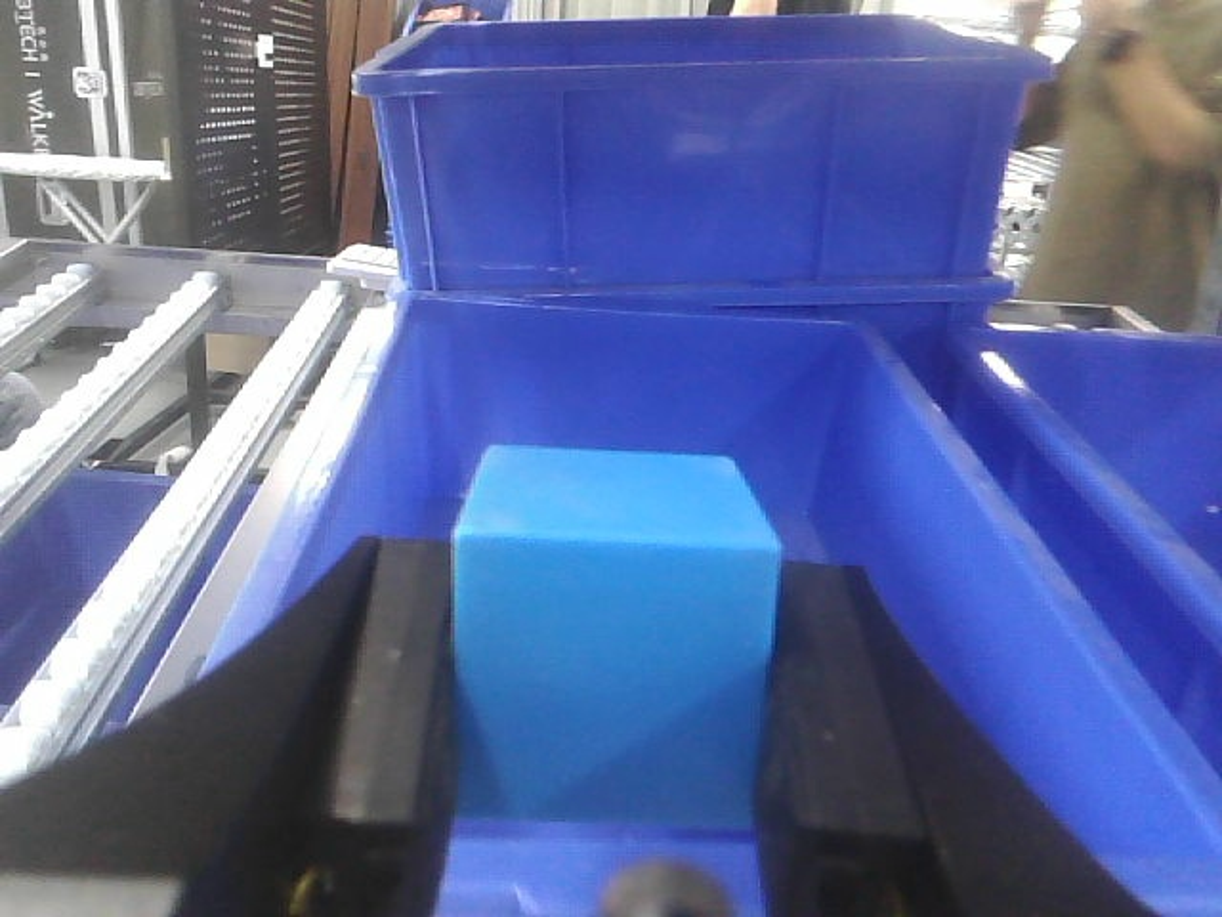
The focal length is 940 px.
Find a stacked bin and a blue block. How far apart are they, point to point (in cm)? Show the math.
Stacked bin: pixel (697, 172), depth: about 67.0 cm
Blue block: pixel (615, 633), depth: about 10.3 cm
Gap in the image plane: about 21.1 cm
Depth gap = 67.0 - 10.3 = 56.7 cm
Distance = sqrt(gap in the image plane^2 + depth gap^2) = sqrt(21.1^2 + 56.7^2) = 60.5 cm
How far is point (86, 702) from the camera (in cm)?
56.1
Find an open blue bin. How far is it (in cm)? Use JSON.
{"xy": [898, 497], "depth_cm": 57.8}
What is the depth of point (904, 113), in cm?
64.9
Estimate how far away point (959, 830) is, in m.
0.071
